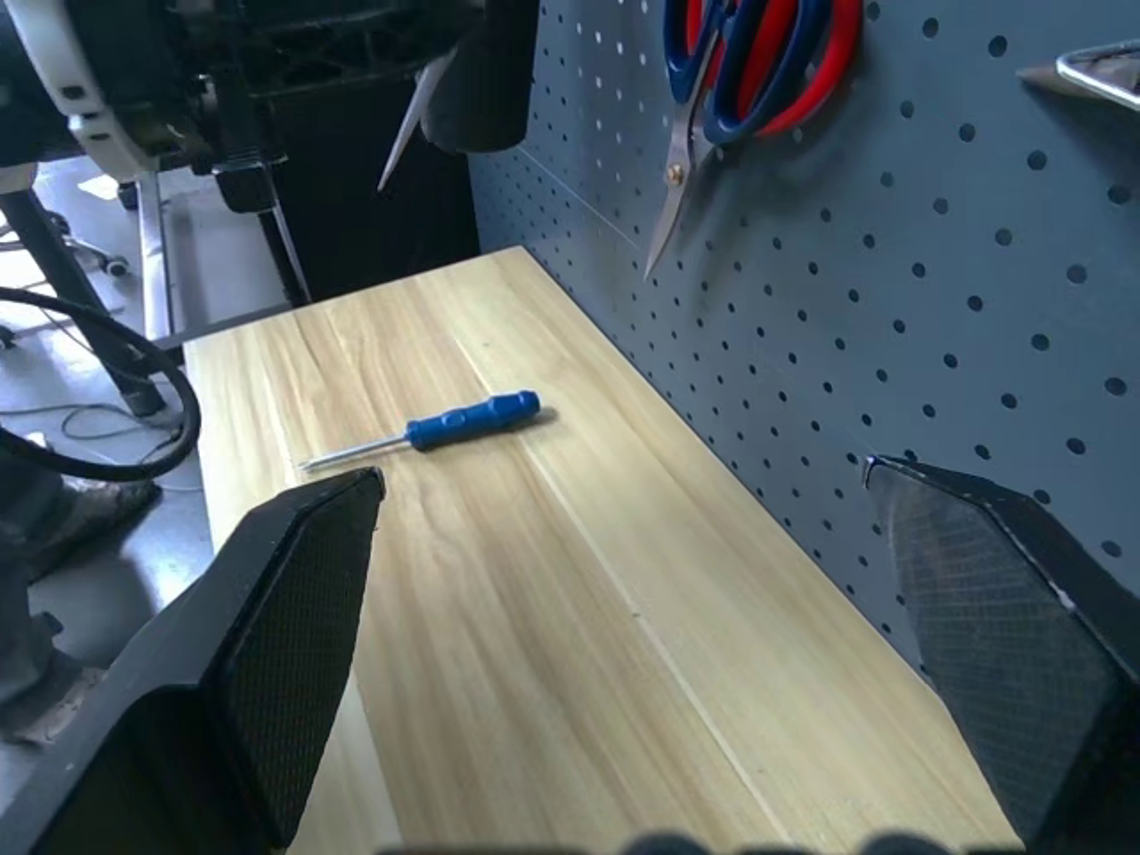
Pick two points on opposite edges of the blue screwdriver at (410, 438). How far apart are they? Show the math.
Real span ≈ 15.2 cm
Edges: (308, 469), (538, 401)
Span in pixels = sqrt((538 - 308)^2 + (469 - 401)^2) = 240 px
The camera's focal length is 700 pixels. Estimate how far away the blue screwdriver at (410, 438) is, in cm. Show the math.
Depth = focal length * real span / span in pixels = 700 * 15.2 / 240 = 44.3 cm
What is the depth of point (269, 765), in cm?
6.7
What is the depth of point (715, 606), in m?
0.354
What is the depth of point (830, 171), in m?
0.263
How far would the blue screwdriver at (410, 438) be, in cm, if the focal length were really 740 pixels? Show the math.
Depth = focal length * real span / span in pixels = 740 * 15.2 / 240 = 46.9 cm
